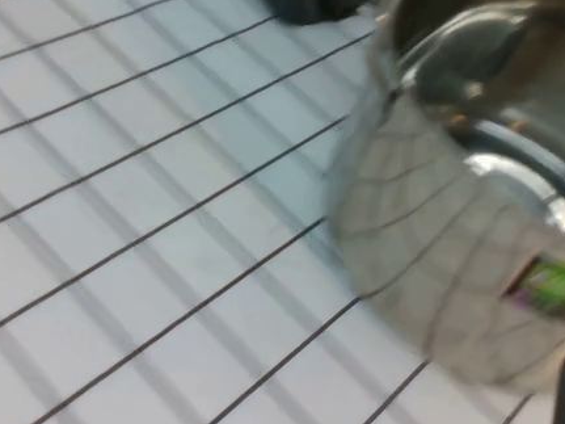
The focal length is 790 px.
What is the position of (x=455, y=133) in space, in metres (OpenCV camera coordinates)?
(0.110, -0.050, 0.502)

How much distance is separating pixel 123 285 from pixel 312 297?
0.098 meters

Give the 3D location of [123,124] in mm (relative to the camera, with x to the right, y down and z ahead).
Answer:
(-91, -50, 457)

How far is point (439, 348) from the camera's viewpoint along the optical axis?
39.8 centimetres

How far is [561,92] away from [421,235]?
18.3cm

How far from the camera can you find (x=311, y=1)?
0.560 meters

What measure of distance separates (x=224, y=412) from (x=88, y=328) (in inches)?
2.93

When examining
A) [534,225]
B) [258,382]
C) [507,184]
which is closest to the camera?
[534,225]

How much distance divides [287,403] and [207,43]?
0.250 meters

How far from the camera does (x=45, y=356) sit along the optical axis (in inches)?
14.17

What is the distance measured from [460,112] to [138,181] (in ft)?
0.678

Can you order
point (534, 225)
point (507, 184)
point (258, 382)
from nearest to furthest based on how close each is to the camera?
point (534, 225), point (258, 382), point (507, 184)

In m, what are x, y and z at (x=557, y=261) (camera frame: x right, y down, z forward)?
(0.112, 0.020, 0.324)

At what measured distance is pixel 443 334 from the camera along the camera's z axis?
0.389 m

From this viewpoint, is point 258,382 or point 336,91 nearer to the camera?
point 258,382

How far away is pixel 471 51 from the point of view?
0.467m

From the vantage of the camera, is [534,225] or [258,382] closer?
[534,225]

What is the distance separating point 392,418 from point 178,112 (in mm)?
215

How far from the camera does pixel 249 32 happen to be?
0.537 metres

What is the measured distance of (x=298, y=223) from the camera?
17.61 inches

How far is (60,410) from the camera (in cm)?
34.7

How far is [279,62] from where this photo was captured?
1.729ft
